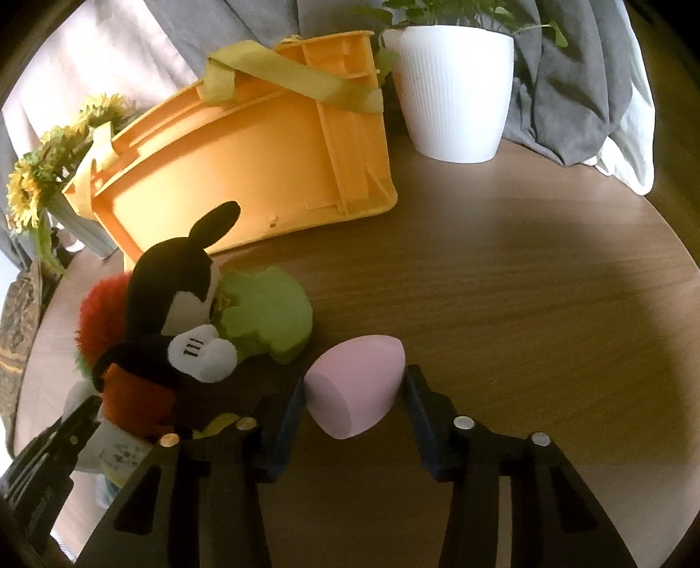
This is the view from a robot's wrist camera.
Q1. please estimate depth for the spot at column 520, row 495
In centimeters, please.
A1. Approximately 4.9 centimeters.

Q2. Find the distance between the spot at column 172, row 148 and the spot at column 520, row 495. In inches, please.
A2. Approximately 9.8 inches.

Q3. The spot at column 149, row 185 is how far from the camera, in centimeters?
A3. Approximately 15.3 centimeters.

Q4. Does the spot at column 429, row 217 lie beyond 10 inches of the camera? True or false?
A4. False.

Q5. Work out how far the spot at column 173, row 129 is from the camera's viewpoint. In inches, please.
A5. Approximately 4.7 inches.

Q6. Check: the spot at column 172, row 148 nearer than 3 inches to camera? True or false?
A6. False.

